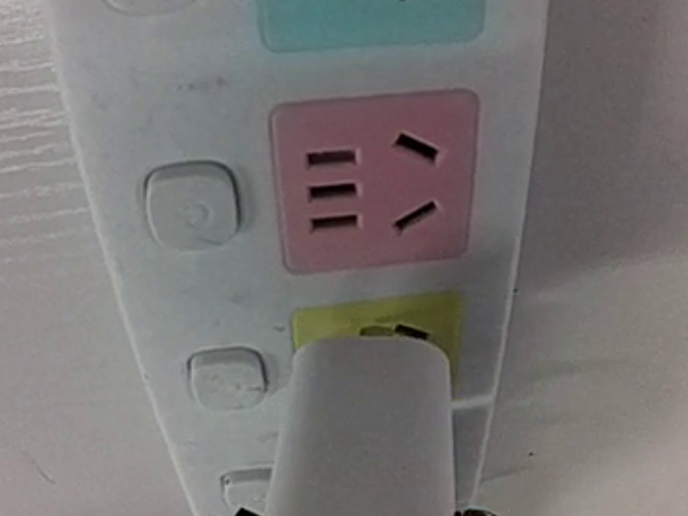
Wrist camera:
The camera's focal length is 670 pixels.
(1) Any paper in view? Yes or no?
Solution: no
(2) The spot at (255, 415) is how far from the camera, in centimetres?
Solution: About 14.2 centimetres from the camera.
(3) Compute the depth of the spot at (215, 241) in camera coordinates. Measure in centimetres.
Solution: I'd say 11.2 centimetres.
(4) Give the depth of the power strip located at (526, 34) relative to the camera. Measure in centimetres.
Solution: It's about 9.8 centimetres away.
